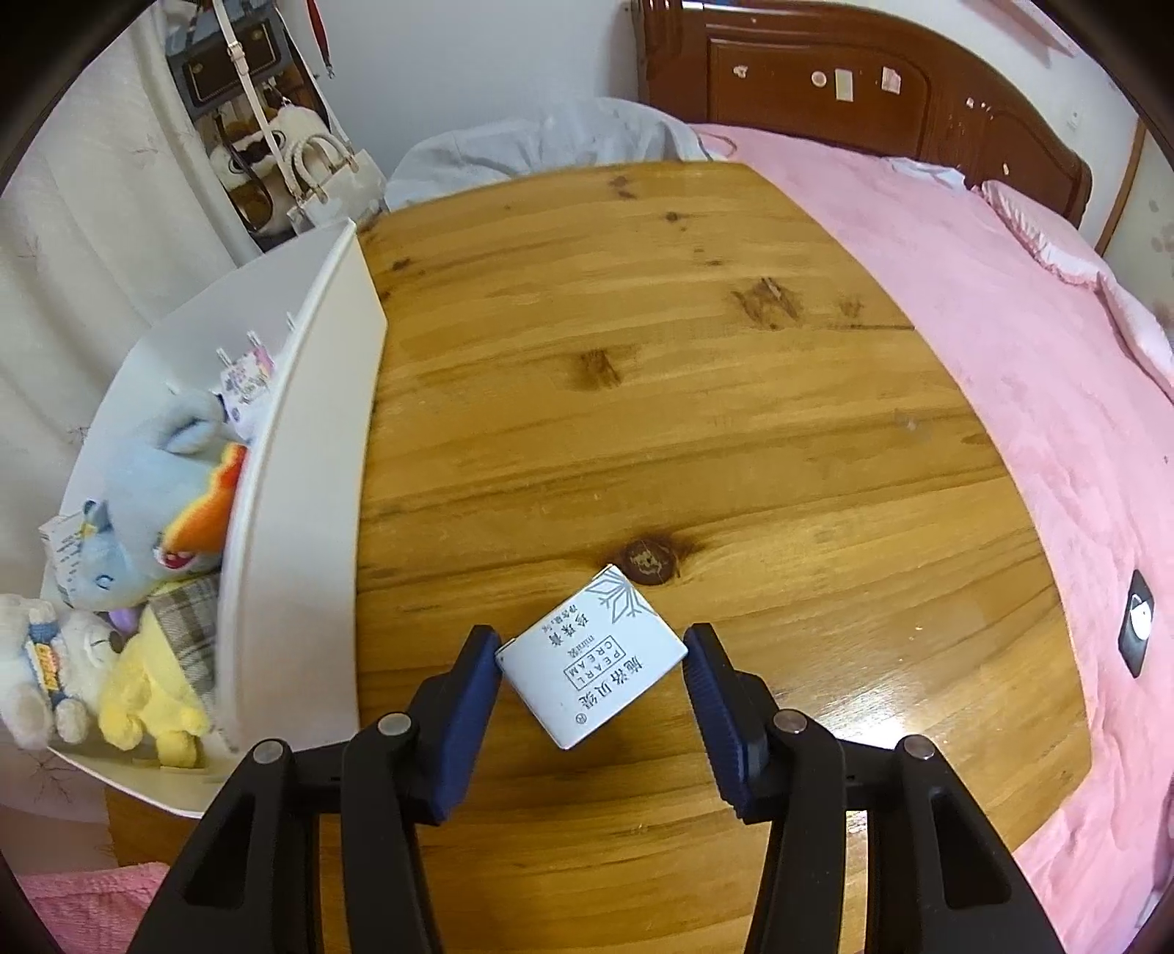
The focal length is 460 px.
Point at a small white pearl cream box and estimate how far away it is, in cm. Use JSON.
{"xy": [596, 655], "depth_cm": 10.8}
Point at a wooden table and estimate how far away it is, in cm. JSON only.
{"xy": [734, 441], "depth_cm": 21.0}
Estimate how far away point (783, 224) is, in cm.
30.9
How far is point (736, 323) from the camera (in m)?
0.248
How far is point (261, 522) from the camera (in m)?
0.121
